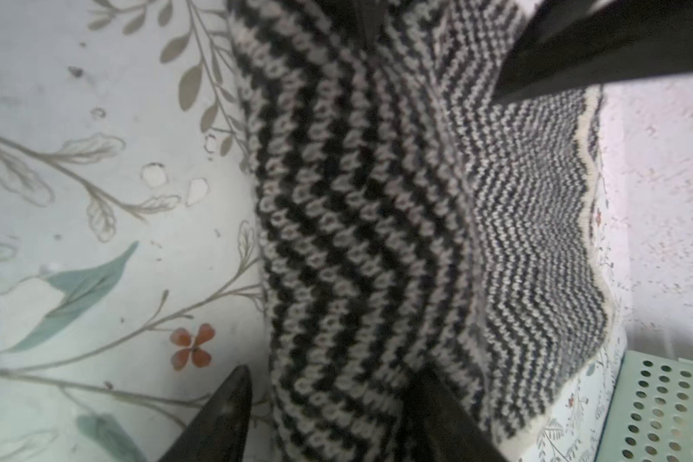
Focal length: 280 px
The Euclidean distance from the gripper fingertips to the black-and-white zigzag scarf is 68 millimetres.
